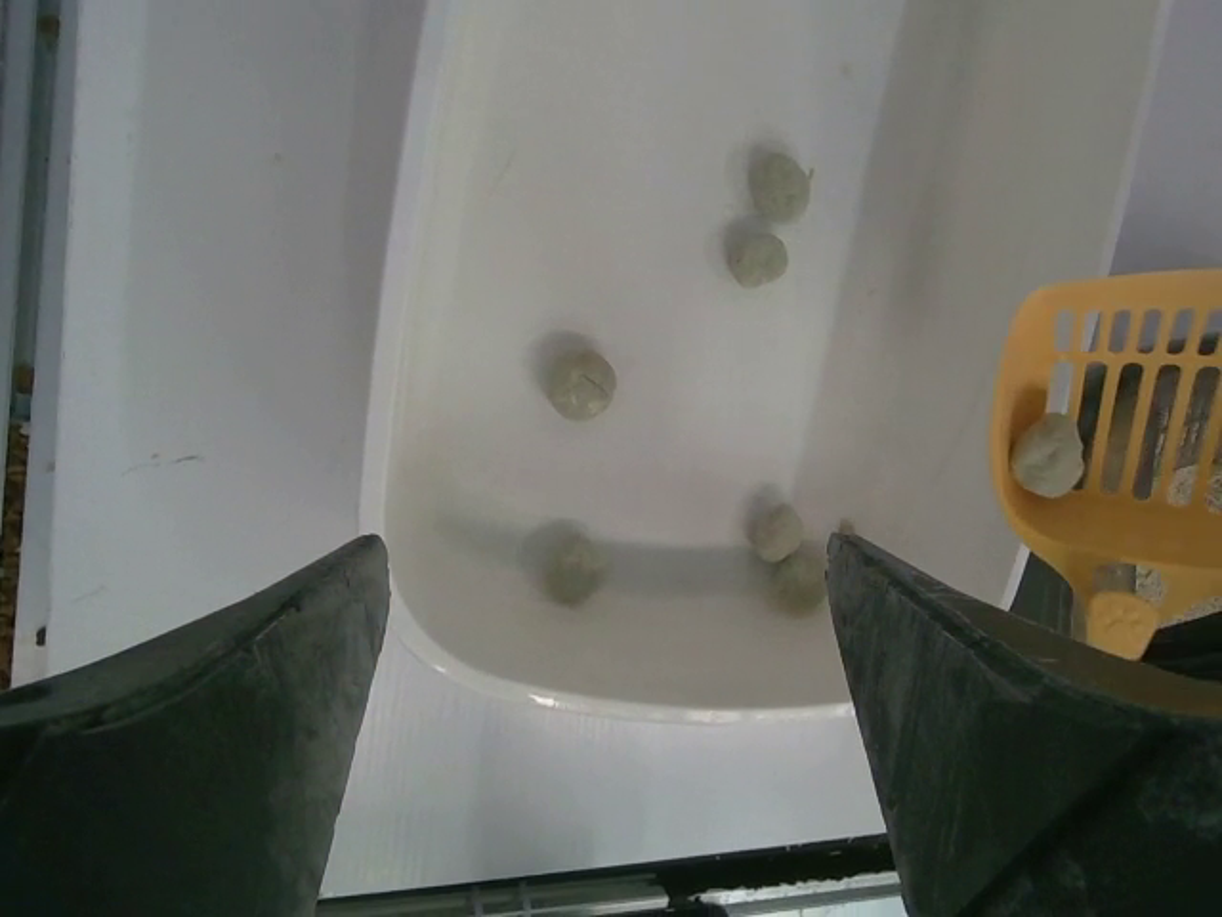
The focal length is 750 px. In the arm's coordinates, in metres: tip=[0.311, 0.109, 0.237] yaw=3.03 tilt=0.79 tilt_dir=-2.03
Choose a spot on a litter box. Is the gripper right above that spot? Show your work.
Litter box: at (583, 138)
Spot straight below the gripper: (464, 436)
Offset right in the picture ≈ 0.061 m
Offset up in the picture ≈ 0.141 m
Picture right, in the arm's axes = (cos(yaw), sin(yaw)) = (cos(3.03), sin(3.03)) = (-0.994, 0.111)
Picture up, in the arm's axes = (-sin(yaw), cos(yaw)) = (-0.111, -0.994)
Move = offset right × picture right + offset up × picture up = 0.061 × (-0.994, 0.111) + 0.141 × (-0.111, -0.994) = (-0.076, -0.133) m
Goal = tip + move = (0.311, 0.109) + (-0.076, -0.133) = (0.235, -0.024) m
Length of the move = √((-0.076)² + (-0.133)²) = 0.153 m
Lined up (within 0.02 m)? 0.153 ≥ 0.02, so no
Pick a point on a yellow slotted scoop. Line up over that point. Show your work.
Yellow slotted scoop: at (1131, 342)
Spot straight below the gripper: (464, 436)
Offset right in the picture ≈ 0.202 m
Offset up in the picture ≈ 0.041 m
Picture right, in the arm's axes = (cos(yaw), sin(yaw)) = (cos(3.03), sin(3.03)) = (-0.994, 0.111)
Picture up, in the arm's axes = (-sin(yaw), cos(yaw)) = (-0.111, -0.994)
Move = offset right × picture right + offset up × picture up = 0.202 × (-0.994, 0.111) + 0.041 × (-0.111, -0.994) = (-0.205, -0.018) m
Goal = tip + move = (0.311, 0.109) + (-0.205, -0.018) = (0.106, 0.091) m
Length of the move = √((-0.205)² + (-0.018)²) = 0.206 m
Lined up already (within 0.02 m)? 0.206 ≥ 0.02, so no
